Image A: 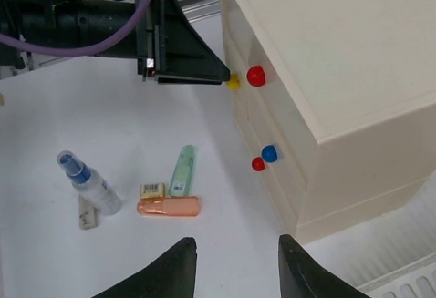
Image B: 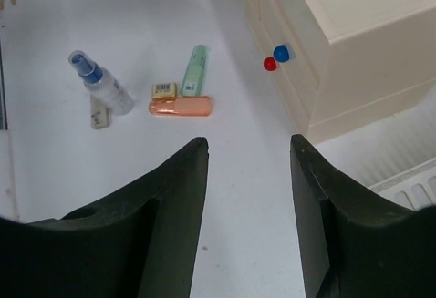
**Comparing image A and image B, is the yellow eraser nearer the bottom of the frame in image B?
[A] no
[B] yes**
[A] no

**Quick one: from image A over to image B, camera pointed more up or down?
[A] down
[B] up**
[A] down

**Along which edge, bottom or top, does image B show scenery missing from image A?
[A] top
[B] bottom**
[B] bottom

